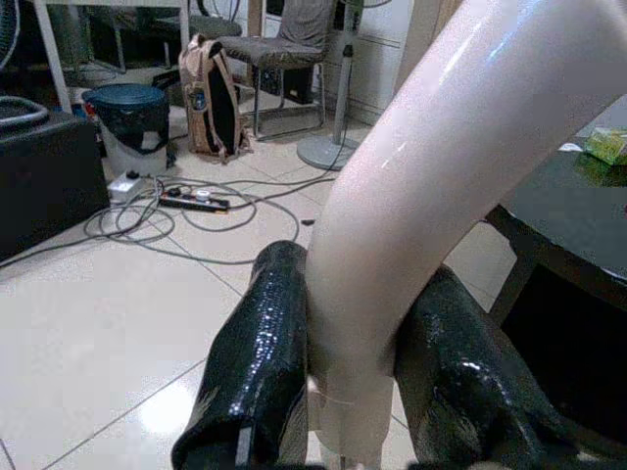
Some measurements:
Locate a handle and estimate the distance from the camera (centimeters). <422, 216>, 6.2 centimetres
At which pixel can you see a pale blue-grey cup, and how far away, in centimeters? pale blue-grey cup not visible
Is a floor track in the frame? no
